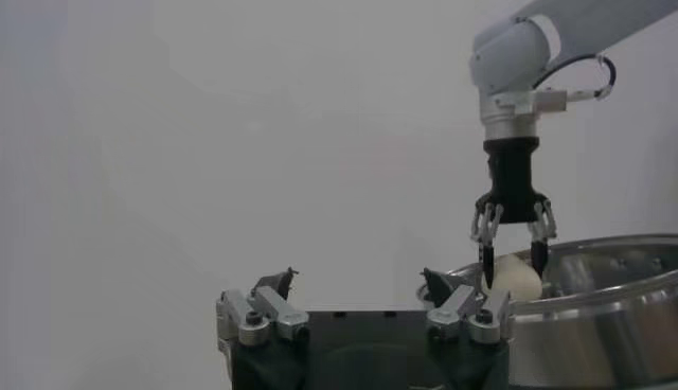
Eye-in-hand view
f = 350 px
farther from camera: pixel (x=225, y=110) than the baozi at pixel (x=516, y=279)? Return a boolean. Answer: true
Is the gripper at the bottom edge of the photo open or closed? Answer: It is open.
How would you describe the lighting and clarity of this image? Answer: The image is dimly and evenly lit, with a slightly soft, hazy quality.
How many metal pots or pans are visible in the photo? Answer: One metal pot or pan is visible.
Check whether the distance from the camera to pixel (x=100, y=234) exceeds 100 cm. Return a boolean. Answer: false
